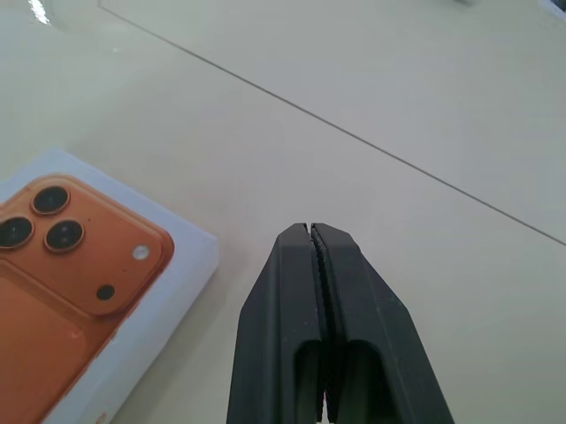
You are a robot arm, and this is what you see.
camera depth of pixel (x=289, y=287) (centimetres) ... 6.6
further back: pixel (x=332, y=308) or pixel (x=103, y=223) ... pixel (x=103, y=223)
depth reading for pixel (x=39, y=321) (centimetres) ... 12.7
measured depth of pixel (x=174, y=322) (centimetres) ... 15.1
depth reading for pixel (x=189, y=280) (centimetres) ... 14.8
